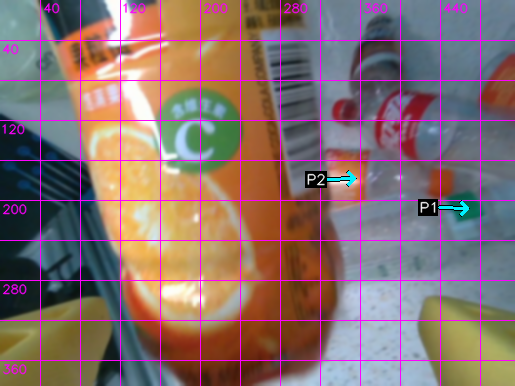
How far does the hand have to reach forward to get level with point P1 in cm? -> 13.4 cm.
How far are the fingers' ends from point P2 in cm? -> 21.7 cm.
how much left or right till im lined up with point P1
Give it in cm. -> Right by 15.1 cm.
